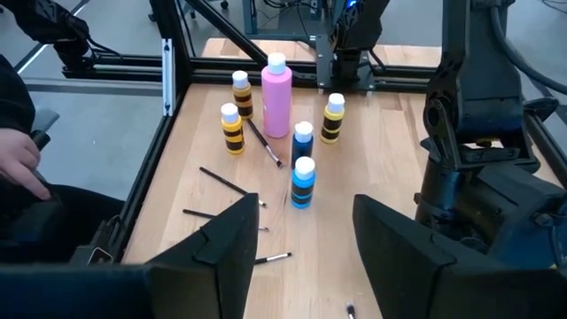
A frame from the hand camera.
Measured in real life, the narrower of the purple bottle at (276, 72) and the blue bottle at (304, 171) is the blue bottle.
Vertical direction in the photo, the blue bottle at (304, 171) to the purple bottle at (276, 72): up.
